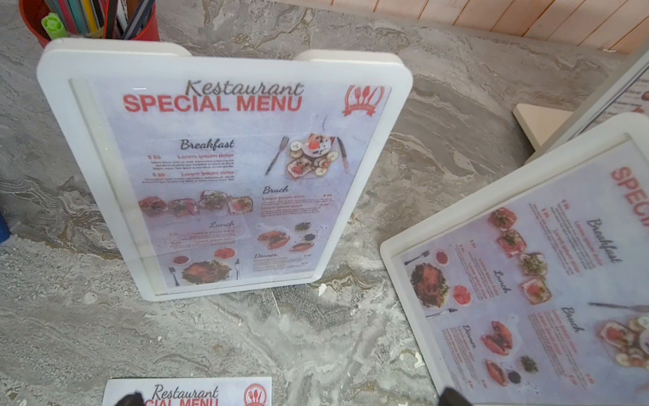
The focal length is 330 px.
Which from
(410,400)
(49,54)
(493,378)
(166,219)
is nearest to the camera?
(49,54)

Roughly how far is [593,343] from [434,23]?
0.447 meters

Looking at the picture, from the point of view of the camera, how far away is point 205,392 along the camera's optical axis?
0.264 meters

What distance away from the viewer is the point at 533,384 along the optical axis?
0.876ft

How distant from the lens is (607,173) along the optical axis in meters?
0.223

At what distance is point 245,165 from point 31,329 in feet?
0.781

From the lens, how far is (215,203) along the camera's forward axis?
0.200 meters

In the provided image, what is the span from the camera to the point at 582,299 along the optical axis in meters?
0.237

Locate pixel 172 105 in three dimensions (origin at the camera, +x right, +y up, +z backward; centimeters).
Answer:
(-6.9, 4.1, -14.3)

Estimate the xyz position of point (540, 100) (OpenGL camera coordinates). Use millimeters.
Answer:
(315, 140, -527)

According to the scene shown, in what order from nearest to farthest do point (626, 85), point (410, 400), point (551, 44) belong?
point (410, 400)
point (626, 85)
point (551, 44)

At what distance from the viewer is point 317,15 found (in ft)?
1.512

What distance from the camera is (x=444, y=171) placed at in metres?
0.426

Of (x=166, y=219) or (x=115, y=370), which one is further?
(x=115, y=370)

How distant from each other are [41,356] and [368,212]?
0.328m

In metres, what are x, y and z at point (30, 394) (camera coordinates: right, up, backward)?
(-0.233, -0.141, -0.227)

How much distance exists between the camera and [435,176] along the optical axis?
0.420 meters

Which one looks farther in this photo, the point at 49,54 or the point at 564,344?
the point at 564,344

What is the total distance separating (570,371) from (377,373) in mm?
147

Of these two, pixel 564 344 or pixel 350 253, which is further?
pixel 350 253

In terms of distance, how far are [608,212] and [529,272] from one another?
6.1 centimetres

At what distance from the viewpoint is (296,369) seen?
0.293 m
